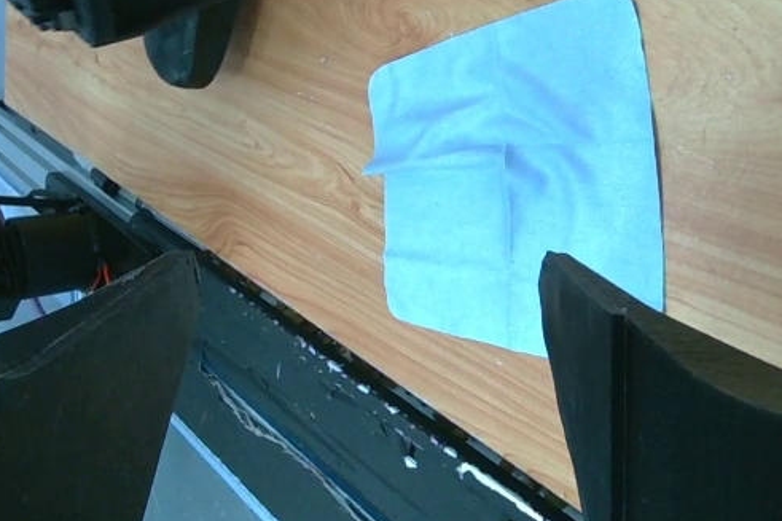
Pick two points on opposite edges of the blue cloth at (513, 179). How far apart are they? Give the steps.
True span ≈ 13.3 cm
Edge pixels: (492, 25), (539, 356)
Span in pixels = √((539 - 492)² + (356 - 25)²) = 334 px
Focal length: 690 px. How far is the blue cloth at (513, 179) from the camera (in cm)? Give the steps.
Distance from the camera = focal length × true span / span in pixels = 690 × 13.3 / 334 = 27.5 cm
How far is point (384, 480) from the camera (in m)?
0.341
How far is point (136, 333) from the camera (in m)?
0.114
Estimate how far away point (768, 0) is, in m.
0.205
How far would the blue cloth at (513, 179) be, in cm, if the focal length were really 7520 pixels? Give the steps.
Distance from the camera = focal length × true span / span in pixels = 7520 × 13.3 / 334 = 299.4 cm
